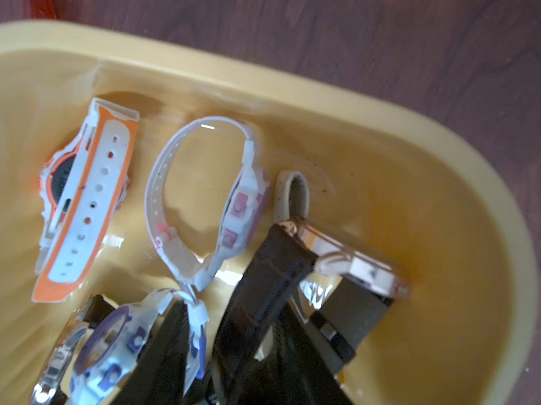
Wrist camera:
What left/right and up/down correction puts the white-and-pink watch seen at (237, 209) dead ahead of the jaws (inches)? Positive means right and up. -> [+0.0, +1.3]
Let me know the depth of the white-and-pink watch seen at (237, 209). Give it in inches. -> 3.8
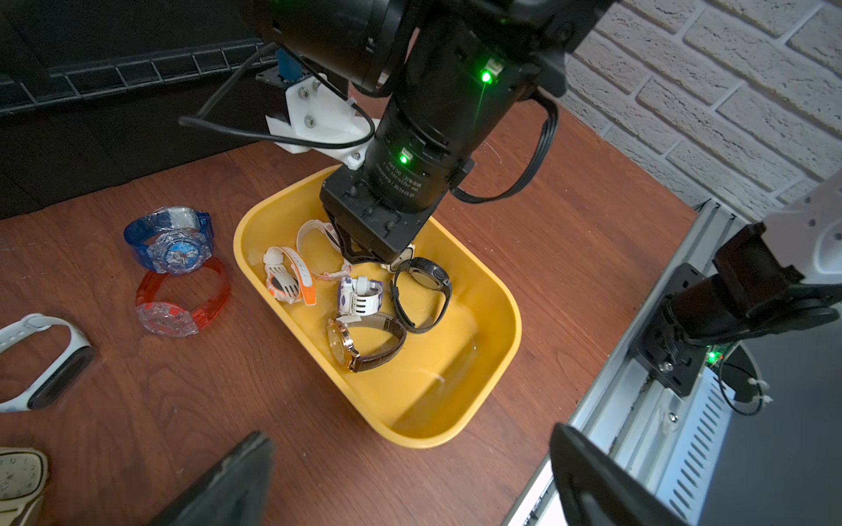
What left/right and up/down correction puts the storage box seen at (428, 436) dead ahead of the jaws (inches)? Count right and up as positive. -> [+0.3, -4.1]
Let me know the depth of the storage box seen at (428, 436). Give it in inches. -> 8.1
